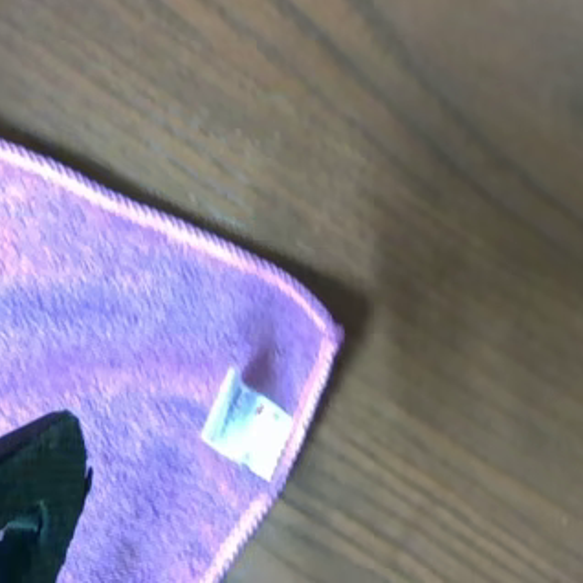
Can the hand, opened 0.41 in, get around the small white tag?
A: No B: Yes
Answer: A
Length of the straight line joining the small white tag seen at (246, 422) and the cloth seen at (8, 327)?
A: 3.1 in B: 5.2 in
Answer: A
